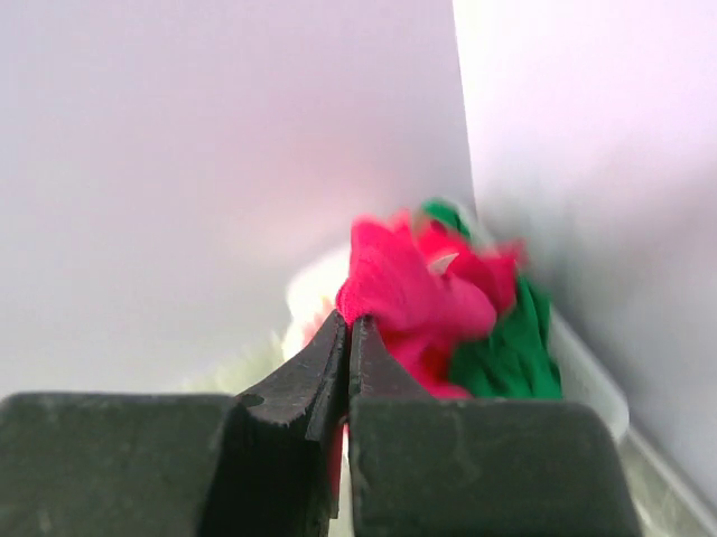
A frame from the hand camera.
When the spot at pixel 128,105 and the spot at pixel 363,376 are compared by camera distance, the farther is the spot at pixel 128,105.
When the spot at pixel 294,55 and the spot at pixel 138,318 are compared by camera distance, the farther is the spot at pixel 138,318.
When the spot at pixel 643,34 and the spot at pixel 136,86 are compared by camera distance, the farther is the spot at pixel 136,86.
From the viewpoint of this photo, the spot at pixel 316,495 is 6.6 centimeters away.
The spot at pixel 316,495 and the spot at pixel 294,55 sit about 41.3 centimeters from each other.
